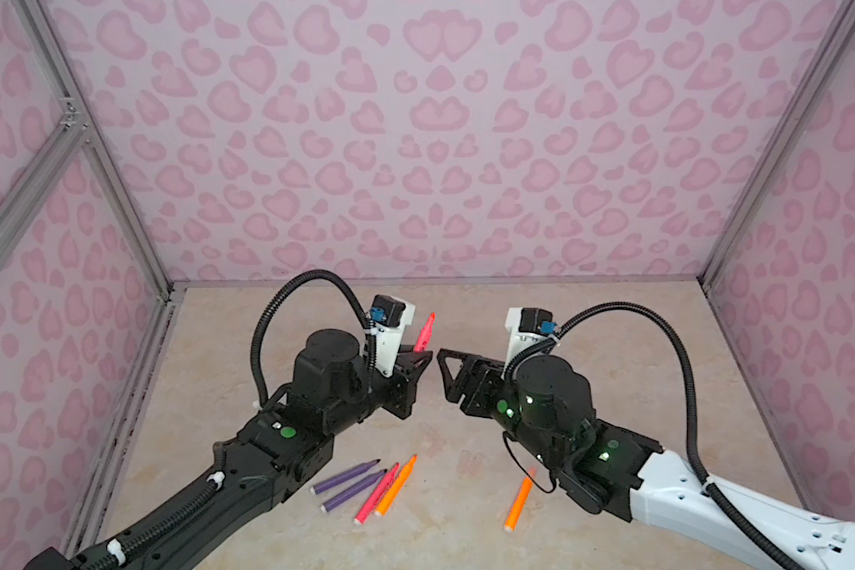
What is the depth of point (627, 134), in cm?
101.2
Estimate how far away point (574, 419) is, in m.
0.56
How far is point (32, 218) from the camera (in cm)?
80.5
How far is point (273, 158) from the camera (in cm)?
103.7
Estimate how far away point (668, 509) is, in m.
0.52
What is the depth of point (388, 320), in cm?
65.4
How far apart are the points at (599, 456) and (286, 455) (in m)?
0.31
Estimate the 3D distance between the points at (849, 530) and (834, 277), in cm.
62.9
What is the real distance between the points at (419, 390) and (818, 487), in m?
0.69
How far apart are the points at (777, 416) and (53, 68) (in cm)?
136.8
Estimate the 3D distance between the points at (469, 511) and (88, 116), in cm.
89.9
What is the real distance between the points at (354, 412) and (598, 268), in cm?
80.3
